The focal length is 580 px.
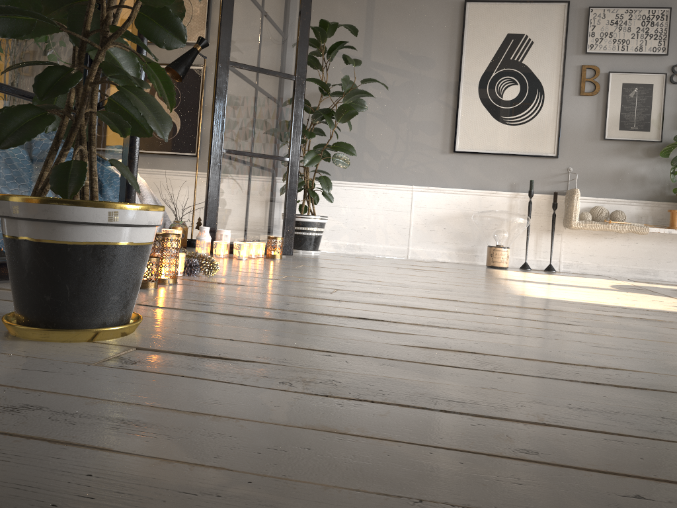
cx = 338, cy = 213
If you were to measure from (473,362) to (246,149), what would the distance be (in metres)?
2.75

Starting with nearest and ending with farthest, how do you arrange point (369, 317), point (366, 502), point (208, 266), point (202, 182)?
point (366, 502) < point (369, 317) < point (208, 266) < point (202, 182)

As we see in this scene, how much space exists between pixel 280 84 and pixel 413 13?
1.58m

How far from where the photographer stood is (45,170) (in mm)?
1288

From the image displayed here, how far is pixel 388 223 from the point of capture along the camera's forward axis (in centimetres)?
483

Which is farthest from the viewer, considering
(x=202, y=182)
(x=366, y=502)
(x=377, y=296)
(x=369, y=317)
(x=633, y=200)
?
(x=202, y=182)

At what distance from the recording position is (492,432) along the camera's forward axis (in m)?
0.86

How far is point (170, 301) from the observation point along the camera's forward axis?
180cm

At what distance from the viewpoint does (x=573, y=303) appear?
8.32 ft

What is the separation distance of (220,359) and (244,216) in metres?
2.66

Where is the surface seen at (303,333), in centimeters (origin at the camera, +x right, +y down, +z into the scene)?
(-9, 30, 149)

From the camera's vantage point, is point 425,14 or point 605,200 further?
point 425,14

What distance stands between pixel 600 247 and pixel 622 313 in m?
2.37

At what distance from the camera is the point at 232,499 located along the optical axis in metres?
0.61

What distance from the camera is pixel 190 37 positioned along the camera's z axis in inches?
203

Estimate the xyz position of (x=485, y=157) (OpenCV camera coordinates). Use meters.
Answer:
(1.18, -0.45, 4.71)

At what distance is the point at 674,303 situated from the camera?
288 centimetres

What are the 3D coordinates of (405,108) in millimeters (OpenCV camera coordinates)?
(554, -873, 4828)

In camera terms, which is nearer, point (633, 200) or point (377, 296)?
point (377, 296)

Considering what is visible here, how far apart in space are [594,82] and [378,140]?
1.74 m

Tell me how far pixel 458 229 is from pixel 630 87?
1701mm

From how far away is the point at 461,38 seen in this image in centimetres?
476

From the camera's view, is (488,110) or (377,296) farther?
(488,110)
